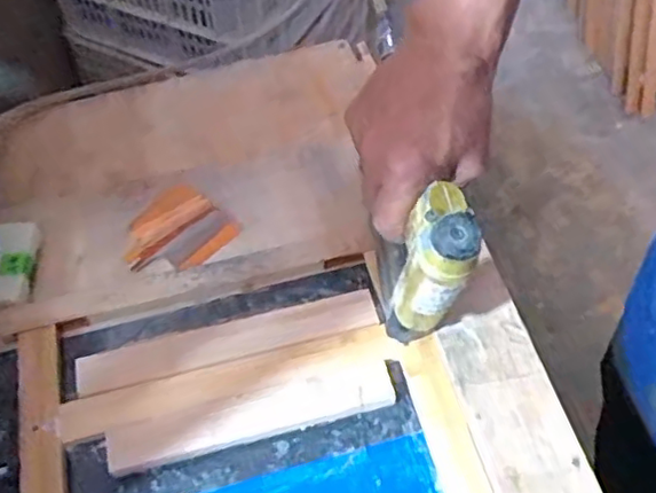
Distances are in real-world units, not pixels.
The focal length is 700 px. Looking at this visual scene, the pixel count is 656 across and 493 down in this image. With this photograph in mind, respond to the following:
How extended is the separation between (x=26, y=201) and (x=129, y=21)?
24.14 inches

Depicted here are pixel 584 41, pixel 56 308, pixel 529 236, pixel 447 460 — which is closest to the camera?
pixel 447 460

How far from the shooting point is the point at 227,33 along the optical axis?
1.063m

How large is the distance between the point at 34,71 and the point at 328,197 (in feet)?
2.486

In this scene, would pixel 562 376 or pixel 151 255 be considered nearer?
pixel 151 255

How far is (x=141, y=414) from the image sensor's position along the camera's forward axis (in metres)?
0.487

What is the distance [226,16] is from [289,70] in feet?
1.212

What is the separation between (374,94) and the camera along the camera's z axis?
1.418ft

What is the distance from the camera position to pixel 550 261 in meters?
1.435

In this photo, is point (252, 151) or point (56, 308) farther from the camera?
point (252, 151)

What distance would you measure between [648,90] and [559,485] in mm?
1407

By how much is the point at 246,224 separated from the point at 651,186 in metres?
1.258

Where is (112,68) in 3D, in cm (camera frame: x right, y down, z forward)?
(-36.8, -30.4, 119.0)

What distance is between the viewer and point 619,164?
64.16 inches

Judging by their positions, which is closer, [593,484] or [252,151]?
[593,484]

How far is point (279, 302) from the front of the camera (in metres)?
0.545

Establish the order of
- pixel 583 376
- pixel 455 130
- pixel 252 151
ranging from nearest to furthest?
pixel 455 130, pixel 252 151, pixel 583 376

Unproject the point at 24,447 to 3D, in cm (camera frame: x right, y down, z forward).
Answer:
(-20.8, 13.8, 47.8)

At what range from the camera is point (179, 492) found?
470 millimetres

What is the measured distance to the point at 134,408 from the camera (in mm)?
489

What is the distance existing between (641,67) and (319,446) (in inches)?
58.63

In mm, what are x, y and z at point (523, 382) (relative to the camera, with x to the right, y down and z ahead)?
(137, 95, 489)

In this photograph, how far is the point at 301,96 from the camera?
0.708 metres
